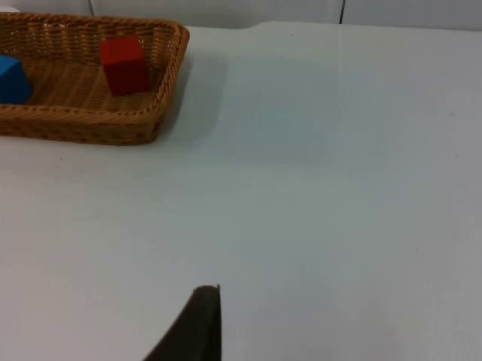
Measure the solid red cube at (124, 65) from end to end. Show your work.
Real size ≈ 6.8 cm
Opposite edges: (119, 38), (129, 93)
Size in pixels = √((129 − 119)² + (93 − 38)²) = 56 px
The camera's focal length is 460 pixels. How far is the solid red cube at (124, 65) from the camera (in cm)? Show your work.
Distance from the camera = focal length × real size / size in pixels = 460 × 6.8 / 56 = 55.9 cm
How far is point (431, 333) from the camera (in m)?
0.397
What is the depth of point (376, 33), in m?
0.699
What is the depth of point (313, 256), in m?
0.446
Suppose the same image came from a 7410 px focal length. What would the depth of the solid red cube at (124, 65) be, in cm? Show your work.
Distance from the camera = focal length × real size / size in pixels = 7410 × 6.8 / 56 = 899.8 cm
